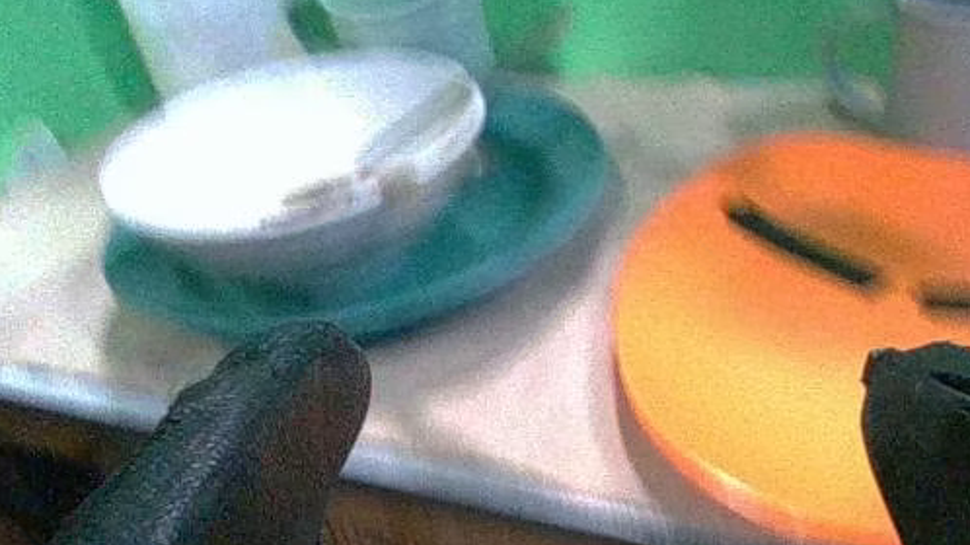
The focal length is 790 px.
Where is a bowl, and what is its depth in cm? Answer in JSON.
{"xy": [283, 170], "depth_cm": 35.6}
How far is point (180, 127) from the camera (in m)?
0.346
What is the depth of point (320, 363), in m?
0.087
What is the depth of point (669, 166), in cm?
39.9
